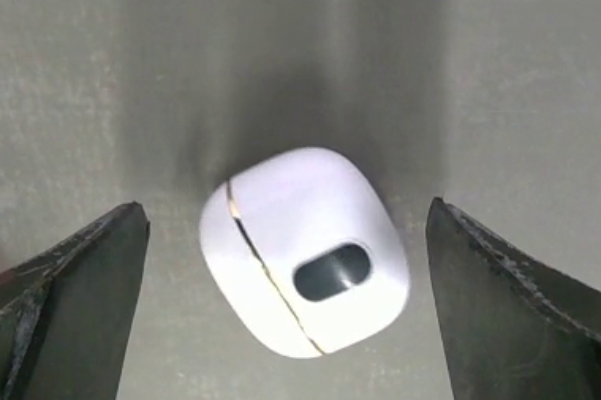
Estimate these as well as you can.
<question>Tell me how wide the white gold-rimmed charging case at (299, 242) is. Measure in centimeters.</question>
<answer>Around 4.4 cm</answer>
